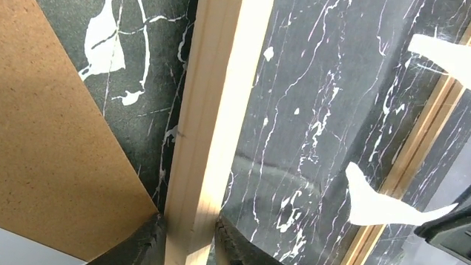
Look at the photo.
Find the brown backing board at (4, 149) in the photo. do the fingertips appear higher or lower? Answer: lower
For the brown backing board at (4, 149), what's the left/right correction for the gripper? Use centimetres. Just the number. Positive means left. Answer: 5.2
